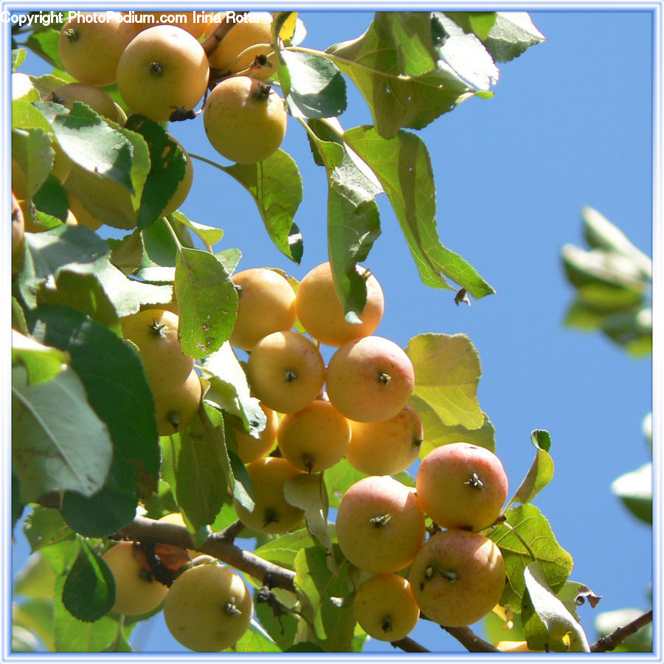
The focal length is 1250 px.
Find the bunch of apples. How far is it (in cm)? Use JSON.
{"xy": [374, 448], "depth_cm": 57.7}
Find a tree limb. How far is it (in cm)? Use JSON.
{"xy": [212, 549], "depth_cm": 59.8}
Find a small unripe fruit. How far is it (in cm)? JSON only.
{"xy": [457, 578], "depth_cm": 52.4}
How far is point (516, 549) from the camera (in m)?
0.55
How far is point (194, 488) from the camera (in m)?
0.55
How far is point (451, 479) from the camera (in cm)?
54.4
